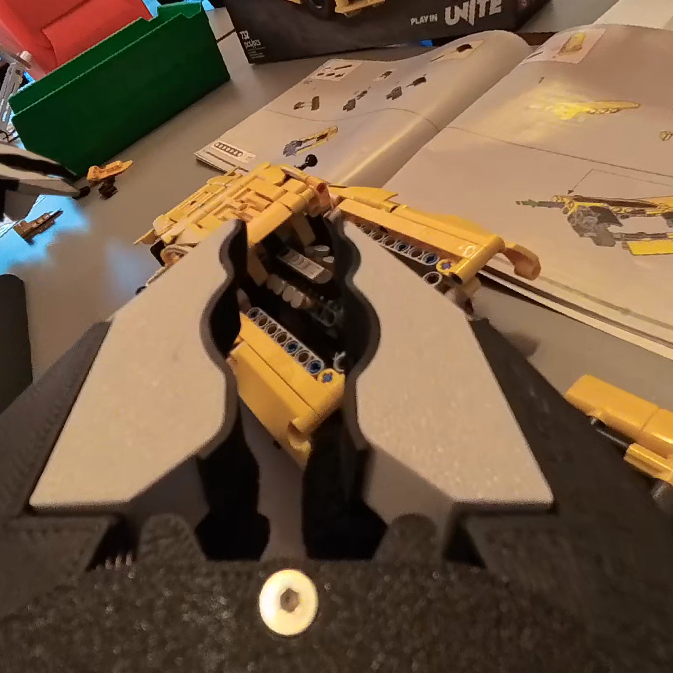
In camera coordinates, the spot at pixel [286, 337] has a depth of 8 inches.
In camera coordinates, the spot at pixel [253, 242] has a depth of 8 inches.
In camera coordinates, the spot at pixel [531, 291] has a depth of 9 inches.
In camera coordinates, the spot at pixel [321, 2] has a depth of 19 inches.
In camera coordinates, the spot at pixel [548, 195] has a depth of 10 inches.
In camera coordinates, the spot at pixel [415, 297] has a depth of 4 inches.
